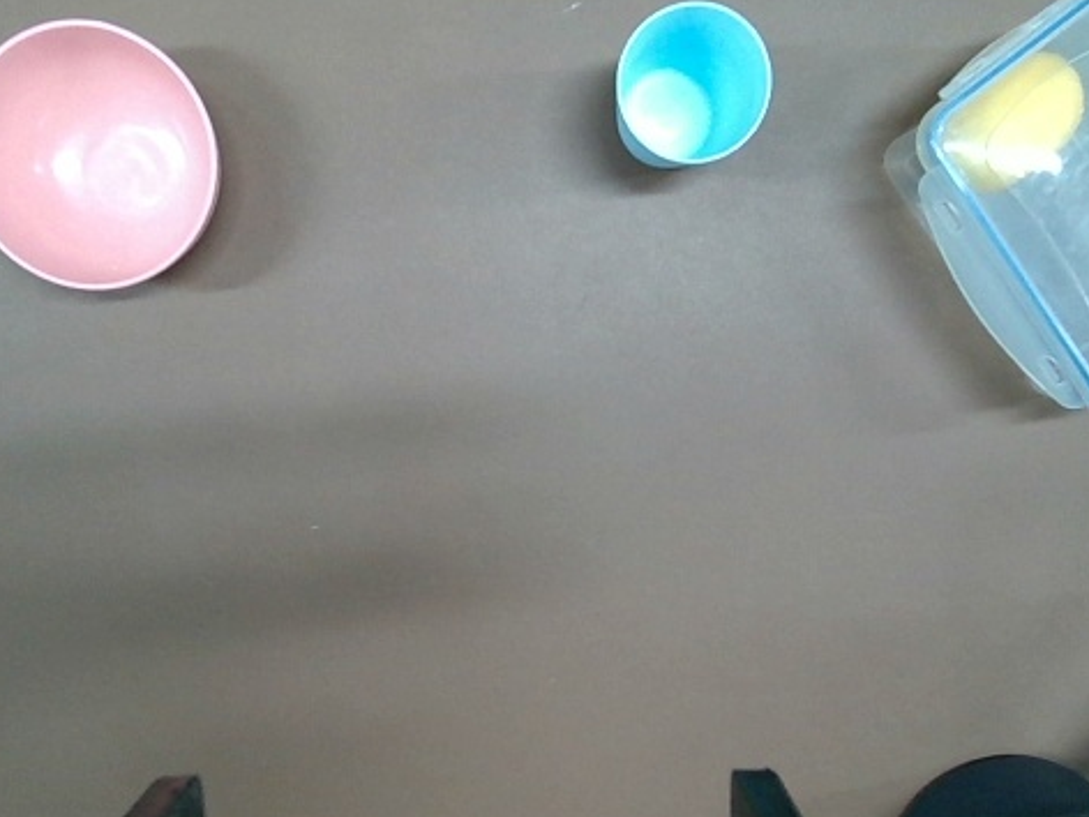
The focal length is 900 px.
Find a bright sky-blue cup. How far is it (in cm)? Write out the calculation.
Pixel: (693, 63)
Edges: (694, 3), (694, 165)
Size in the image = 165 - 3 = 162 px
True size: about 8.9 cm
Depth = focal length * true size / size in the image = 900 * 8.9 / 162 = 49.4 cm
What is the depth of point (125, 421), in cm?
54.2
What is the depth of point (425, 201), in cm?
52.4
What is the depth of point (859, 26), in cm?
51.1
